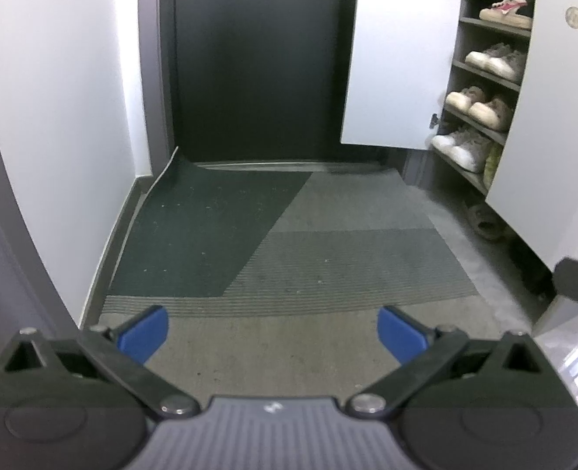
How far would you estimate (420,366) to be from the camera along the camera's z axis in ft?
0.242

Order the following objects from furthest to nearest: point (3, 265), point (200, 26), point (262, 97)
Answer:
point (262, 97) → point (200, 26) → point (3, 265)

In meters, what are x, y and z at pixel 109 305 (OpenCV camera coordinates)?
(-0.423, 0.166, 0.670)

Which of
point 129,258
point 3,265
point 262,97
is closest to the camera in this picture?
point 3,265

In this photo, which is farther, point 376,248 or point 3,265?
point 376,248

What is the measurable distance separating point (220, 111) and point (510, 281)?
1.189 metres

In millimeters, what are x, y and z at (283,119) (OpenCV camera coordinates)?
(-18, -454, 1227)

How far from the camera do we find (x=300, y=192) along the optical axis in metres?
1.113

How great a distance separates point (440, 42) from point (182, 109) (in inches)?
39.12

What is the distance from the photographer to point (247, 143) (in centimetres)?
126.1

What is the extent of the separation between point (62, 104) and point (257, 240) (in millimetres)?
609

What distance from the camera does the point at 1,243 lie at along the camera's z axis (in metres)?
0.325

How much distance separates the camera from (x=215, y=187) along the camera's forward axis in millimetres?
1106

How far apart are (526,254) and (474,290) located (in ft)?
0.977

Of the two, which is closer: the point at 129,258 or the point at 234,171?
the point at 129,258

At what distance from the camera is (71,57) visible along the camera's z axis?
1.562ft

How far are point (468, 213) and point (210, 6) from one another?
47.62 inches

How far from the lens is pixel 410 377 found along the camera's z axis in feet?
0.228

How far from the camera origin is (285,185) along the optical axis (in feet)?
3.767

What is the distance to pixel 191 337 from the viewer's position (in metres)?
0.635

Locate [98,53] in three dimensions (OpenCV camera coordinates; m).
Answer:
(-0.466, -0.450, 0.609)

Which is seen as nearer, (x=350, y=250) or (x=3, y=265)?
(x=3, y=265)

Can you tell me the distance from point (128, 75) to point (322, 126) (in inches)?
30.15
